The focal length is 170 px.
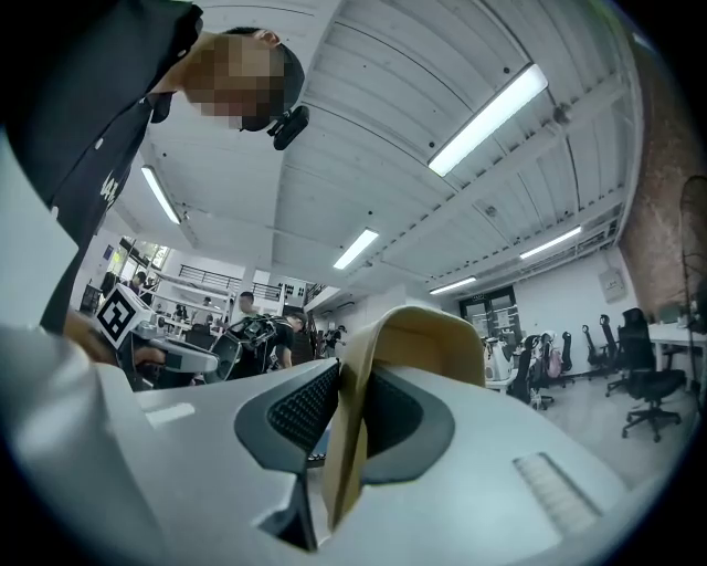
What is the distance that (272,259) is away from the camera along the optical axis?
12.340ft

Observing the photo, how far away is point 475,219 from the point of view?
82.87 inches

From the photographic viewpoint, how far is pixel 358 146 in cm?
139.0

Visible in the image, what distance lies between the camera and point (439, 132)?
3.740 ft

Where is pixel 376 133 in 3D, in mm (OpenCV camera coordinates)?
(229, -1352, 1252)

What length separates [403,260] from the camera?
3445 mm

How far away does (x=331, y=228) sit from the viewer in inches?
103.64

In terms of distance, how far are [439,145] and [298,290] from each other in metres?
5.342

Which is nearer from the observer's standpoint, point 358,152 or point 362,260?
point 358,152

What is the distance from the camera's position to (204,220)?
2.409 m

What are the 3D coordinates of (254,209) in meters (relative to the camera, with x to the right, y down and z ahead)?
(-1.475, -1.062, 2.238)

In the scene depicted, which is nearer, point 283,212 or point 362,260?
point 283,212

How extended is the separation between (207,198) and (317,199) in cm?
178.0

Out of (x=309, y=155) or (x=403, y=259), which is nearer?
(x=309, y=155)

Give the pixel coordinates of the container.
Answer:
[351, 404]

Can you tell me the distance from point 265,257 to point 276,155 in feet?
8.620

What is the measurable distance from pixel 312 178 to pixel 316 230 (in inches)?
39.88

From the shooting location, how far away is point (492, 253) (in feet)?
9.330
